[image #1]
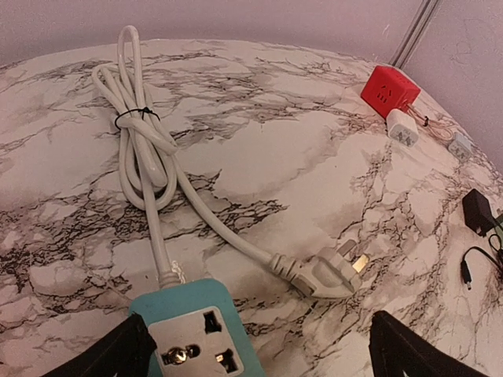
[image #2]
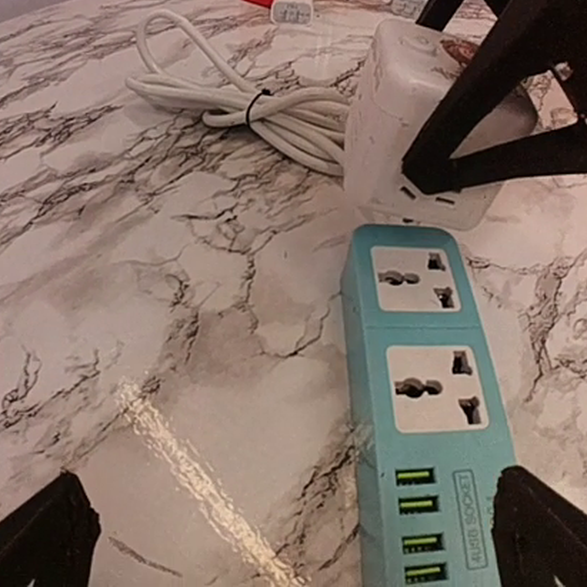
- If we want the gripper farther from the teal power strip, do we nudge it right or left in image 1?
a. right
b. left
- a
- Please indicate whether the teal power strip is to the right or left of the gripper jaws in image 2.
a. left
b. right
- b
